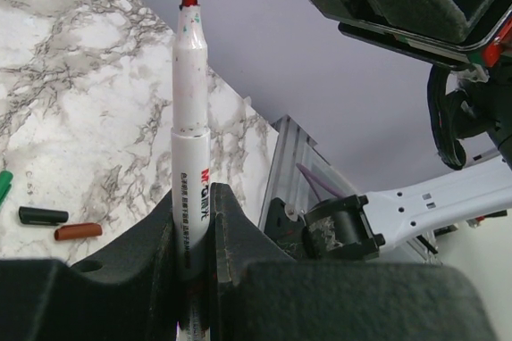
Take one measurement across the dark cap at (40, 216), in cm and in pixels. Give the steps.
True span ~ 3.9 cm
Opposite edges: (19, 214), (66, 220)
Apparent span = sqrt((66 - 19)**2 + (220 - 214)**2) = 47 px
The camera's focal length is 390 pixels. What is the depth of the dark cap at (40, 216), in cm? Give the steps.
Depth = focal length * true span / apparent span = 390 * 3.9 / 47 = 32.4 cm
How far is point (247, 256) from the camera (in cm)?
7.9
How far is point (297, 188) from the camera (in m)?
0.66
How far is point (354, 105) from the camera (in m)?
0.70
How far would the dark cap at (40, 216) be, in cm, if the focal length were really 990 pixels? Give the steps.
Depth = focal length * true span / apparent span = 990 * 3.9 / 47 = 82.1 cm
